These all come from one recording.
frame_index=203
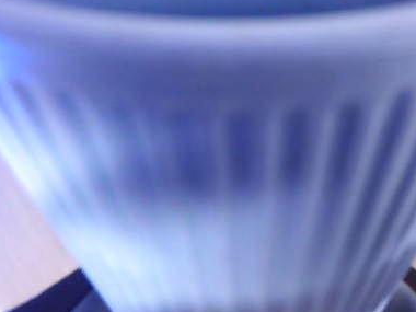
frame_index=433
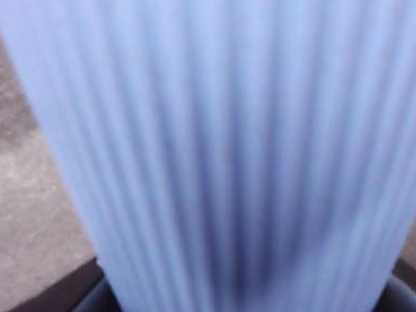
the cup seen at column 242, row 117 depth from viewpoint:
2.1 in
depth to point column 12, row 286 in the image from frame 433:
6.0 in
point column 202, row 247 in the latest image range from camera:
2.6 in
